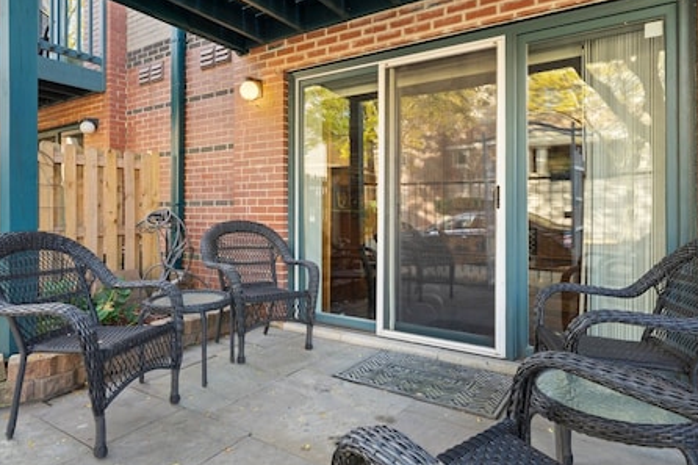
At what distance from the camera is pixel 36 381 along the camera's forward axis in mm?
2298

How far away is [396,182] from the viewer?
3.37 meters

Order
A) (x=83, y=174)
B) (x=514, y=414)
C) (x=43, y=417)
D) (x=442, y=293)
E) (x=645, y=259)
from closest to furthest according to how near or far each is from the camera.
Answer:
(x=514, y=414), (x=43, y=417), (x=645, y=259), (x=442, y=293), (x=83, y=174)

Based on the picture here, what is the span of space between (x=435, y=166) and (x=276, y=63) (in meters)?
1.71

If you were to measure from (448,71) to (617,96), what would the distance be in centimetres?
104

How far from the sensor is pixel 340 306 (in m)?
3.76

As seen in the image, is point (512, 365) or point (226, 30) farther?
point (226, 30)

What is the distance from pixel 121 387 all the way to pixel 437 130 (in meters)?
2.47

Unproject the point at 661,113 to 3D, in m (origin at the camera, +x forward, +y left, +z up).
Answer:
(2.53, -1.70, 0.66)

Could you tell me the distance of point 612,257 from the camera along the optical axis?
2688 millimetres

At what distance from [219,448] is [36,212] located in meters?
1.73

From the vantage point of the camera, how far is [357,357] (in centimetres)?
311

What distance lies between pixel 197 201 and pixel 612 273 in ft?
12.0

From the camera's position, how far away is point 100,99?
5542mm

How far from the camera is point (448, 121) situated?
3.14 m

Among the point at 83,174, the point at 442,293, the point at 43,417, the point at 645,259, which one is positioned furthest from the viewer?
the point at 83,174

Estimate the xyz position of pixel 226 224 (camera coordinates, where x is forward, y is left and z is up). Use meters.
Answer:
(3.40, 0.95, 0.06)

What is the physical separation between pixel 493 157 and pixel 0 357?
10.0 ft

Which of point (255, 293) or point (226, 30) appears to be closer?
point (255, 293)

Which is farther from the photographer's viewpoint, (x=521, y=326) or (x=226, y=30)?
(x=226, y=30)

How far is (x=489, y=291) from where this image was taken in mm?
3019

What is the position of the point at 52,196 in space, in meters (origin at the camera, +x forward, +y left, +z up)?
(3.66, 2.52, 0.31)

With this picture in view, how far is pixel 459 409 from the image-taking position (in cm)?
237
